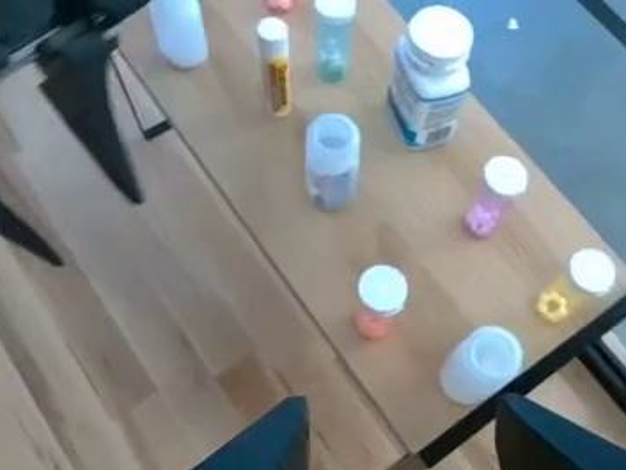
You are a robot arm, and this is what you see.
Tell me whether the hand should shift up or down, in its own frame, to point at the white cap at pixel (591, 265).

Down

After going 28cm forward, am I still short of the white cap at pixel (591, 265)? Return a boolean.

False

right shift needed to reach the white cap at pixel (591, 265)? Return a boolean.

True

